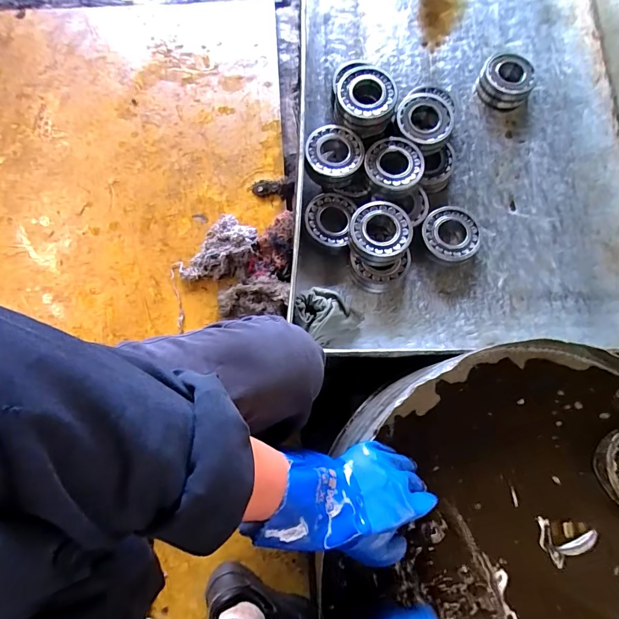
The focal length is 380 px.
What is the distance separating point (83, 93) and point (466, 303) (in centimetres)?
113.8

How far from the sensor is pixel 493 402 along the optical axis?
0.52 meters

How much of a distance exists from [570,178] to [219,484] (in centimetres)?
87.4

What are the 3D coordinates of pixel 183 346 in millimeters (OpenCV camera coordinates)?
(-124, 36, 377)

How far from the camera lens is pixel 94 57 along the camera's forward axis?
108.9 centimetres

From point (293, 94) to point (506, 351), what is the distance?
2.694ft

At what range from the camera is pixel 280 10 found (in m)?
1.05

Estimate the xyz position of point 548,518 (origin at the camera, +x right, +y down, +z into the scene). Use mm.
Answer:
(311, 272, 498)

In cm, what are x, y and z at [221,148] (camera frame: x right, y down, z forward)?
(-22.0, -40.5, 96.1)

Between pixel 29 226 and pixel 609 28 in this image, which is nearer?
pixel 609 28

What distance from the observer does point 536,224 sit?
757 mm

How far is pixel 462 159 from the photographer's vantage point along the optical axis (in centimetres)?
78.7

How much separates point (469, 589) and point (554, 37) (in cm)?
105.2

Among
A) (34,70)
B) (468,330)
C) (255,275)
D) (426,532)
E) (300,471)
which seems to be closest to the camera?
(300,471)

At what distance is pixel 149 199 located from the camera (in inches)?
36.82

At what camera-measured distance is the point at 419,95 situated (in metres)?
0.73

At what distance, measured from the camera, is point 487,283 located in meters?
0.74

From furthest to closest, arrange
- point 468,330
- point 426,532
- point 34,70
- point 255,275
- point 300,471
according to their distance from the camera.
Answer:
point 34,70
point 255,275
point 468,330
point 426,532
point 300,471

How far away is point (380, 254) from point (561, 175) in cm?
43.2

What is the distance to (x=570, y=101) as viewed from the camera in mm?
796

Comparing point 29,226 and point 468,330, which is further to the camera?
point 29,226

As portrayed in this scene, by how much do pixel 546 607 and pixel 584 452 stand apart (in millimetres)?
196

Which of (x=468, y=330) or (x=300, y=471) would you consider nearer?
(x=300, y=471)
